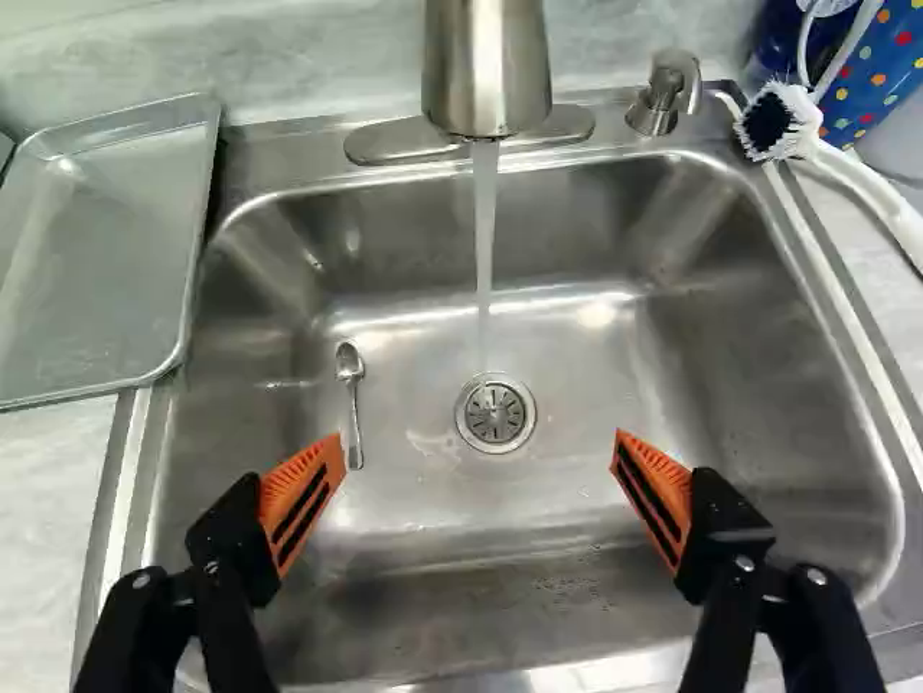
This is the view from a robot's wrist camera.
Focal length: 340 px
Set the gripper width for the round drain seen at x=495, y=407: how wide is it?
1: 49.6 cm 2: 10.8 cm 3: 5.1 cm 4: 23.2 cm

2

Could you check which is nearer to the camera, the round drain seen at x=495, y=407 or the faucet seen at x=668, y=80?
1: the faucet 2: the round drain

1

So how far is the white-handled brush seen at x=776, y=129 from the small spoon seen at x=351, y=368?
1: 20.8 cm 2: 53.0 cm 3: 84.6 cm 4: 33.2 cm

2

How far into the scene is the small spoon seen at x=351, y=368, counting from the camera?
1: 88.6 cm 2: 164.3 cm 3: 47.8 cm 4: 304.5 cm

3

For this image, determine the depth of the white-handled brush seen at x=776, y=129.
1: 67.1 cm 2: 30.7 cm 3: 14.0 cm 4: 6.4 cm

2

